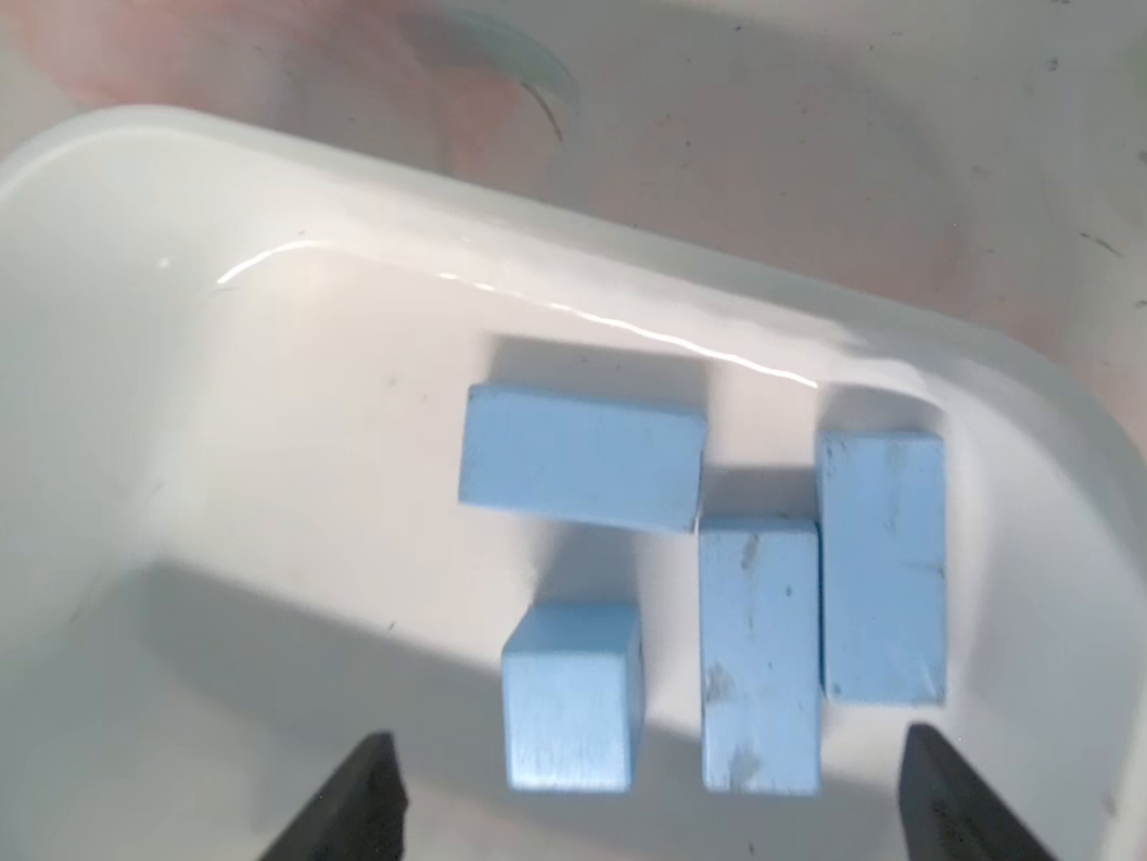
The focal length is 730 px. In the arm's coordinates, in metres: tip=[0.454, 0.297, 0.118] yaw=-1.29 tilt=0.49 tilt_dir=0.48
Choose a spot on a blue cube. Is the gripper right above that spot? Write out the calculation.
Blue cube: pixel (575, 650)
Spot straight below the gripper: (677, 554)
Error right in the picture ≈ -0.022 m
Error up in the picture ≈ -0.014 m
Picture right, in the arm's axes = (cos(yaw), sin(yaw)) = (cos(-1.29), sin(-1.29)) = (0.277, -0.961)
Picture up, in the arm's axes = (-sin(yaw), cos(yaw)) = (0.961, 0.277)
Move = error right * picture right + error up * picture up = -0.022 * (0.277, -0.961) + (-0.014) * (0.961, 0.277) = (-0.020, 0.017) m
Target = tip + move = (0.454, 0.297) + (-0.020, 0.017) = (0.434, 0.314) m
Length of the move = sqrt((-0.020)^2 + 0.017^2) = 0.026 m
Lined up (within 0.02 m)? 0.026 >= 0.02, so no
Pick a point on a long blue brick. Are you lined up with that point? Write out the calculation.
Long blue brick: pixel (879, 469)
Spot straight below the gripper: (677, 554)
Error right in the picture ≈ 0.049 m
Error up in the picture ≈ 0.024 m
Picture right, in the arm's axes = (cos(yaw), sin(yaw)) = (cos(-1.29), sin(-1.29)) = (0.277, -0.961)
Picture up, in the arm's axes = (-sin(yaw), cos(yaw)) = (0.961, 0.277)
Move = error right * picture right + error up * picture up = 0.049 * (0.277, -0.961) + 0.024 * (0.961, 0.277) = (0.037, -0.040) m
Target = tip + move = (0.454, 0.297) + (0.037, -0.040) = (0.491, 0.257) m
Length of the move = sqrt(0.037^2 + (-0.040)^2) = 0.054 m
Lined up (within 0.02 m)? 0.054 >= 0.02, so no
